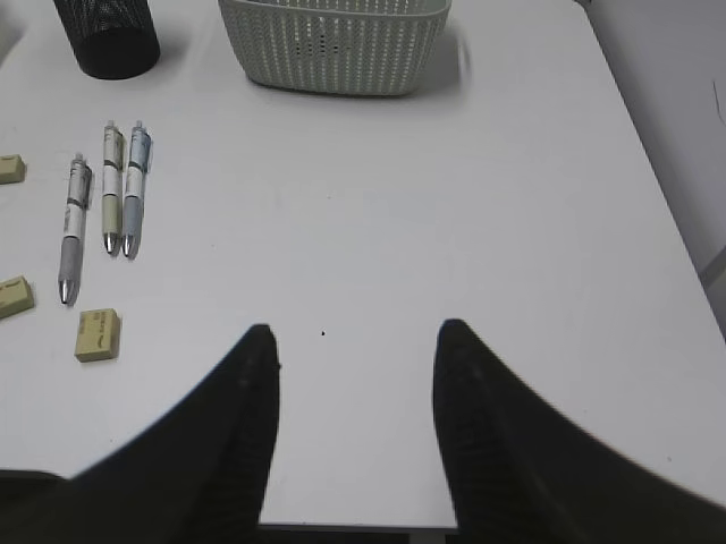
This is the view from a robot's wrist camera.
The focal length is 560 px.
- camera to pixel [676, 30] distance pls
Roughly is fine.
- 557 mm
- Which has more distance from the camera: pixel [511, 388] or pixel [408, 164]?
- Pixel [408, 164]
- What's the depth of pixel [699, 470] in this frame? Roughly is fine.
- 324 mm
- For this photo, is pixel [90, 439] or pixel [185, 167] closer to the camera?
- Pixel [90, 439]
- What's the distance to pixel [546, 433] from the camera position? Roughly is fine.
- 78 mm
